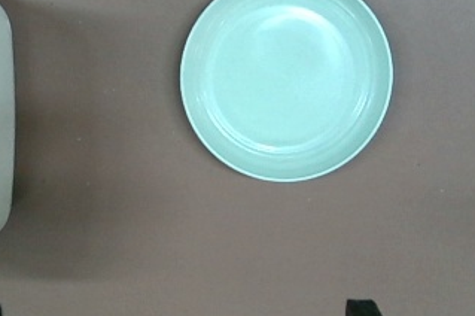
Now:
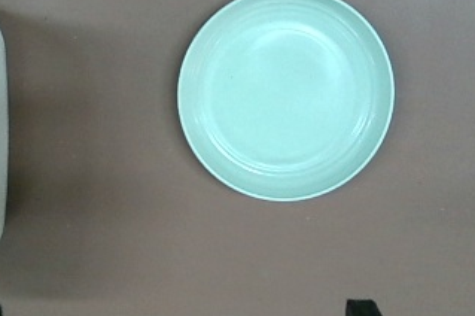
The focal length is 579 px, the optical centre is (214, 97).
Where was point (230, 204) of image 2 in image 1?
[232, 186]
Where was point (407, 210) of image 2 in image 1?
[406, 191]
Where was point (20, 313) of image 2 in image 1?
[26, 295]
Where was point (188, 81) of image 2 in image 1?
[190, 64]
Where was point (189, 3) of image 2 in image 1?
out of view
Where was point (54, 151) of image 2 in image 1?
[59, 134]
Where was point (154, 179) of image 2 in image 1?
[157, 161]
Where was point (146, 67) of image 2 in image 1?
[149, 51]
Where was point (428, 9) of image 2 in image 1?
out of view
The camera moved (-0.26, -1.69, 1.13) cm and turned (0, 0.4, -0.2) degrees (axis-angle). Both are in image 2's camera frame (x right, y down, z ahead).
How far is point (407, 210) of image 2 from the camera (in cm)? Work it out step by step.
In image 1: (406, 191)
Lens distortion: small
Without the rotation = (406, 191) rotated by (0, -0.4, 0.2) degrees = (401, 191)
Parallax in y = 191 - 210 = -19 px
Pixels from centre = 191 - 97 = 94 px
Depth = (focal length · move down - pixels from centre · move ahead) / parallax = (579 · (-1.69) - 94 · 1.13) / (-19) = (-978.51 - 106.22) / (-19) = -1084.73 / (-19) = 57.1 cm
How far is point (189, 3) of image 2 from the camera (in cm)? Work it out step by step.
In image 1: out of view, so can't triangulate
Depth ≈ 53.9 cm
